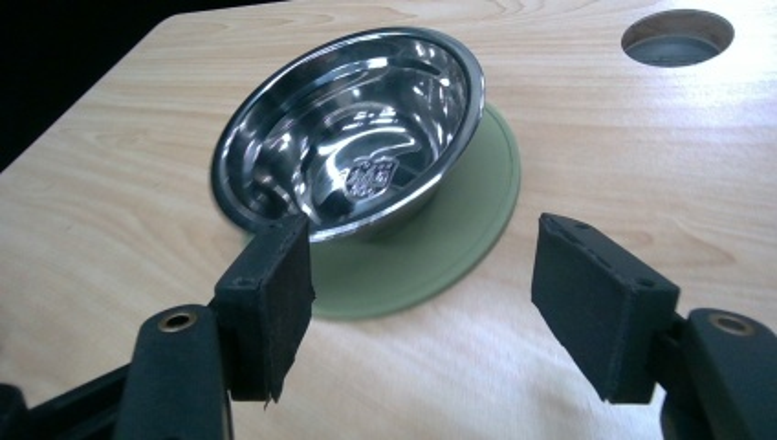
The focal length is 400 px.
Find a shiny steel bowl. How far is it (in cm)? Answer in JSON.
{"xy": [343, 142], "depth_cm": 23.6}
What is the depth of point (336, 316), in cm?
18.3
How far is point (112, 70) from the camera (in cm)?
46.7
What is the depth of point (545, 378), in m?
0.144
